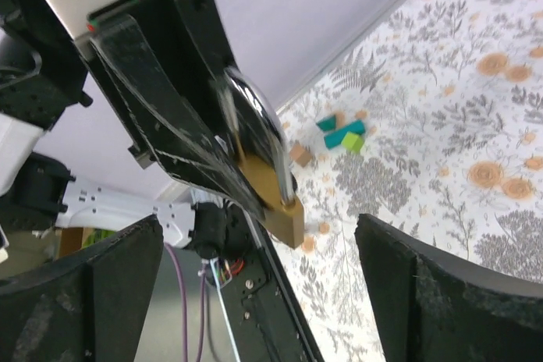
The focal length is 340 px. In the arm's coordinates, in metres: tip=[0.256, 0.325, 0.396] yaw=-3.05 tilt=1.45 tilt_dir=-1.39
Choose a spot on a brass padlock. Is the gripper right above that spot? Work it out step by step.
Brass padlock: at (270, 179)
Where the gripper would land: (454, 323)
Gap right in the picture ≈ -0.007 m
Gap up in the picture ≈ 0.033 m
Picture right, in the arm's axes = (cos(yaw), sin(yaw)) = (cos(-3.05), sin(-3.05)) = (-0.996, -0.091)
Picture up, in the arm's axes = (-sin(yaw), cos(yaw)) = (0.091, -0.996)
Move = gap right × picture right + gap up × picture up = -0.007 × (-0.996, -0.091) + 0.033 × (0.091, -0.996) = (0.010, -0.032) m
New position = tip + move = (0.256, 0.325) + (0.010, -0.032) = (0.266, 0.293) m
Distance to move = √(0.010² + (-0.032)²) = 0.034 m
Lined up (within 0.02 m)? 0.034 ≥ 0.02, so no
